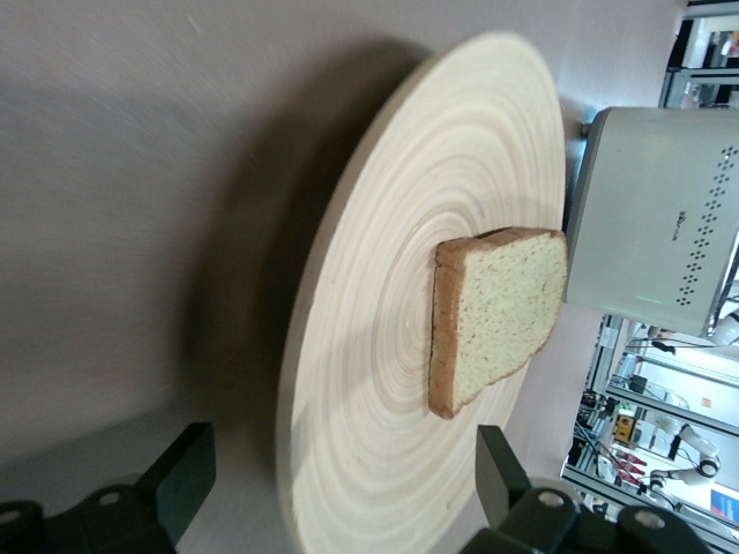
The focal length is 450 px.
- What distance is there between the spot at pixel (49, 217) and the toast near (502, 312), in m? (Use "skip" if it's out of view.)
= 0.24
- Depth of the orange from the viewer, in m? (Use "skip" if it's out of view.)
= skip
